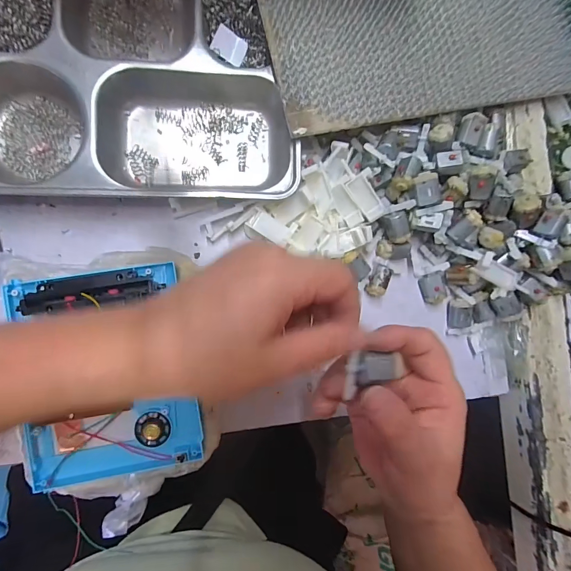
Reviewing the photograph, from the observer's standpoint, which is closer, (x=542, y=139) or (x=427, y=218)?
(x=427, y=218)

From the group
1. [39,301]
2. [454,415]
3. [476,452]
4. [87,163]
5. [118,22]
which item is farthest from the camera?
[476,452]

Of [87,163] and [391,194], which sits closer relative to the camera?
[87,163]

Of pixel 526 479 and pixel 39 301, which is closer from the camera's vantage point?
pixel 39 301

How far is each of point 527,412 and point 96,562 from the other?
405 millimetres

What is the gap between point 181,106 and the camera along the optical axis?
31.7cm

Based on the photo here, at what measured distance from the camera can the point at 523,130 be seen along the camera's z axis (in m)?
0.360

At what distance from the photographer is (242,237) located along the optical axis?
33.0cm

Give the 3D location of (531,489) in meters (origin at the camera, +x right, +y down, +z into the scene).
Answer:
(0.248, 0.209, 0.361)

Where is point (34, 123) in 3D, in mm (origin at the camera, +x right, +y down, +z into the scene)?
(-220, -140, 295)

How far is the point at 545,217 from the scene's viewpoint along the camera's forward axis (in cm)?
31.9

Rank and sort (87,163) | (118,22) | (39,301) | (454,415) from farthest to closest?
1. (118,22)
2. (87,163)
3. (39,301)
4. (454,415)

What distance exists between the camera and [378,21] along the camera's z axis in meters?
0.312

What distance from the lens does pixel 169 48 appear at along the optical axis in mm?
321

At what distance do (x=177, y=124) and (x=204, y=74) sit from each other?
0.159 ft

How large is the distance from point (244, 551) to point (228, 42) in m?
0.409

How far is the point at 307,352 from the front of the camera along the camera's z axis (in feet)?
0.576

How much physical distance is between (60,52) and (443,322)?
41.2cm

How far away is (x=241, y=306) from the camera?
15.2 centimetres

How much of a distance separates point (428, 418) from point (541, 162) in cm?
29.7

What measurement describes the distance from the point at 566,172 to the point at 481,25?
6.45 inches

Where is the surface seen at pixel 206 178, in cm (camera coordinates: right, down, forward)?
(-7.4, -9.7, 32.0)

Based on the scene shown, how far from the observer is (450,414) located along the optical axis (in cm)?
21.5
